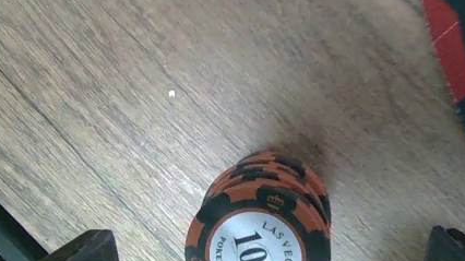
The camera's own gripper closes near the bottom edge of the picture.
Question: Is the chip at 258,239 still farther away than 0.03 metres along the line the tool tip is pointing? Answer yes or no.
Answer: No.

